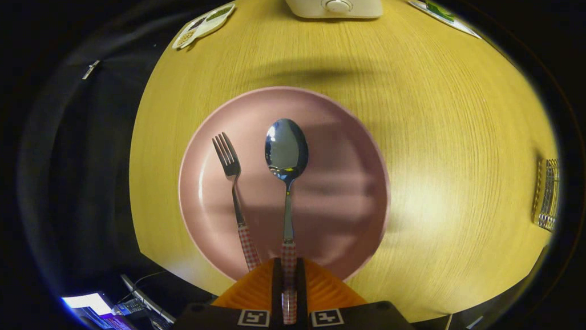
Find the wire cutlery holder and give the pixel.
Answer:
(548, 195)

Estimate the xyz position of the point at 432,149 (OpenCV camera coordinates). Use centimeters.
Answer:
(12.7, -2.2, 13.7)

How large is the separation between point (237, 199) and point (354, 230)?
12.3cm

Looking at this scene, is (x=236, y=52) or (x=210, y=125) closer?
(x=210, y=125)

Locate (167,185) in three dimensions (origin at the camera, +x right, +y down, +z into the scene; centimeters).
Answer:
(-20.1, 3.0, 25.0)

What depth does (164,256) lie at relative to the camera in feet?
0.844

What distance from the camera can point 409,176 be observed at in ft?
0.473

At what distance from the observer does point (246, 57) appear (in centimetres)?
21.8

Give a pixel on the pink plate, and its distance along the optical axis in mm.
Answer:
(343, 204), 153 mm

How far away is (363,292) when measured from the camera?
0.473 feet

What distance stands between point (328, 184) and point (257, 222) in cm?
8.6

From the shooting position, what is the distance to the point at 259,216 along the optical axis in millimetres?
180

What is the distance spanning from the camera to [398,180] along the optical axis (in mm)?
148

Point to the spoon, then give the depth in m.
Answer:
(286, 169), 0.171 m

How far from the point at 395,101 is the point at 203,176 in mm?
225

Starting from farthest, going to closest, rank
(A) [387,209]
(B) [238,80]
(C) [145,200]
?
(C) [145,200], (B) [238,80], (A) [387,209]

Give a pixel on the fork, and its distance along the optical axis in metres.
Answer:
(234, 192), 0.190 metres

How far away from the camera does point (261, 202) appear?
0.181m

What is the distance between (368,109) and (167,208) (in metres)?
0.322

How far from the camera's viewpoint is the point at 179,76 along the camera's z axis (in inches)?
10.71

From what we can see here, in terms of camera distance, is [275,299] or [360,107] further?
[360,107]
